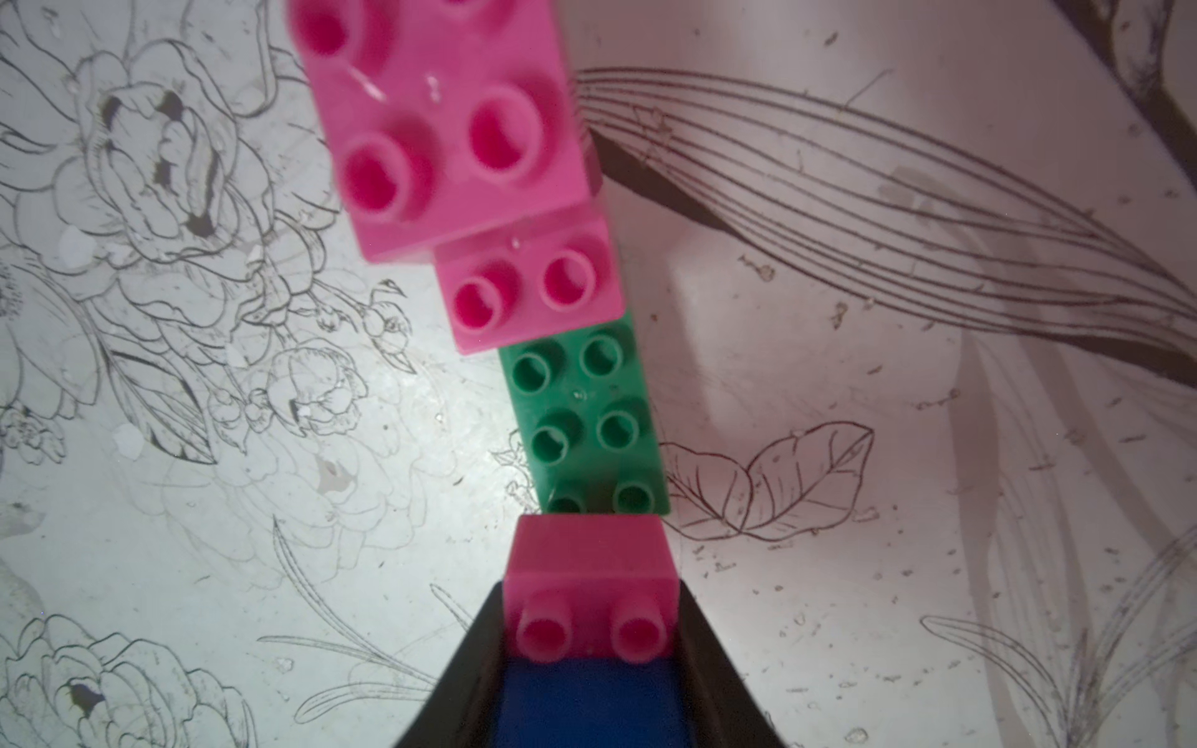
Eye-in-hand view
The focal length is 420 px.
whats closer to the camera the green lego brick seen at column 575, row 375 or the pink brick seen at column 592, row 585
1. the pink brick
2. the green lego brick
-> 1
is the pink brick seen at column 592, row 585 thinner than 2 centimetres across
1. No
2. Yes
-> 1
